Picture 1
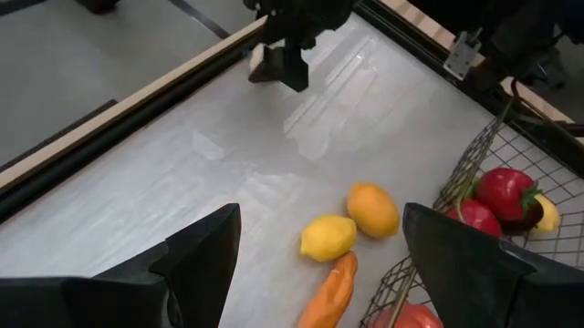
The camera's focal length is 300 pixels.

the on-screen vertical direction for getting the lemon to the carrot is down
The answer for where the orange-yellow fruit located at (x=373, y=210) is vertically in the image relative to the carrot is up.
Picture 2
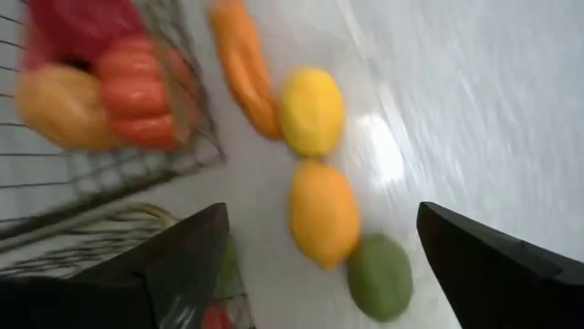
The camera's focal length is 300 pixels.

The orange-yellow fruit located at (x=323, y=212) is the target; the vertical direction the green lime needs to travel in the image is up.
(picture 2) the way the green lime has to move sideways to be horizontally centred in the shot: left.
